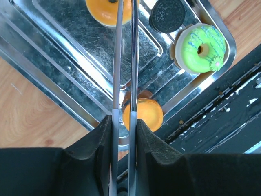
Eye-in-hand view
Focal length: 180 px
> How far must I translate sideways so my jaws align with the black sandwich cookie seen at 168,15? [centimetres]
right: 5.5 cm
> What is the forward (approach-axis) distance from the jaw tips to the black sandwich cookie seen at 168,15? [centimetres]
15.8 cm
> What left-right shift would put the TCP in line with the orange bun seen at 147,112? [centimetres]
right: 3.2 cm
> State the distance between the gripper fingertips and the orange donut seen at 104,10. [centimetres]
14.9 cm
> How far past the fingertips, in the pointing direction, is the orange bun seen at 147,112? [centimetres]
7.6 cm
